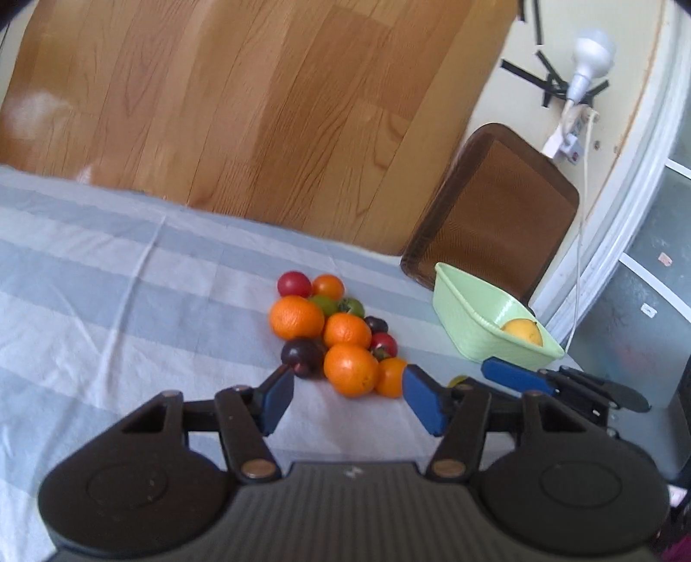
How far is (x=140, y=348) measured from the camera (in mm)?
168

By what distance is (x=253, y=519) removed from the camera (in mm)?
43

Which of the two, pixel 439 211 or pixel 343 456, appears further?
pixel 439 211

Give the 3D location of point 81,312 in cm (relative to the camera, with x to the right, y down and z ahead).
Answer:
(-18.3, 1.0, 15.9)

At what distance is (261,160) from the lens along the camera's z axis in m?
0.402

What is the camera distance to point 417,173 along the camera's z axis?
47.1 cm

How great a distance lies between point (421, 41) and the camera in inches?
13.63

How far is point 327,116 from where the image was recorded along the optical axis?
39.3 cm

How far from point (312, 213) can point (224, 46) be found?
0.284 meters

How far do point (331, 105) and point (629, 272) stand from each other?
2.274 ft

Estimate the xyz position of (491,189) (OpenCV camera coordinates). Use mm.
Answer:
(237, -184, 495)

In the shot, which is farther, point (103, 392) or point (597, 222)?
point (597, 222)

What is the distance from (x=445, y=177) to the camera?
1.586 feet

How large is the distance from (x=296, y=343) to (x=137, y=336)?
0.352 ft

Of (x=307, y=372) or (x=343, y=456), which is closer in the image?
(x=343, y=456)

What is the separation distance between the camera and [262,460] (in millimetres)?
62

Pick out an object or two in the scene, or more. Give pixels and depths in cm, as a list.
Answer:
- wooden board (259,100): 35.5 cm
- light green basket (471,318): 32.2 cm
- brown chair (497,212): 53.0 cm

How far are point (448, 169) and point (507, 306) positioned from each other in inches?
9.40
